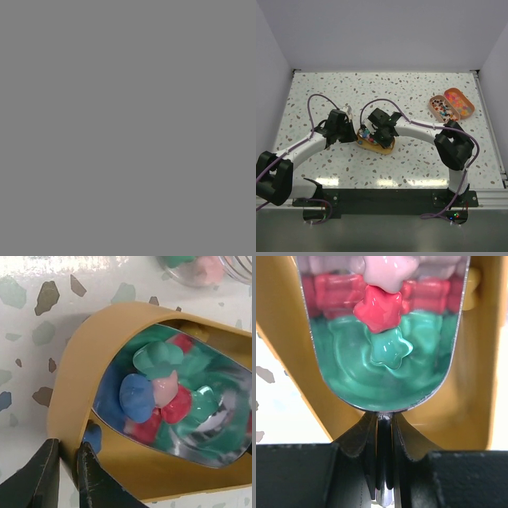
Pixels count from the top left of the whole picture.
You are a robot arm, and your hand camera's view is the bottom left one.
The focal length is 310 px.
1. What depth does the camera see the metal scoop near (225, 436) at? I need it in cm. Leave out the unit.
19.4
2. I need to know: is the tan container near (79, 357) nearer the camera than the surface at (20, 259) is?
yes
3. More than 3 centimeters between the camera and the surface at (34, 485)?
yes
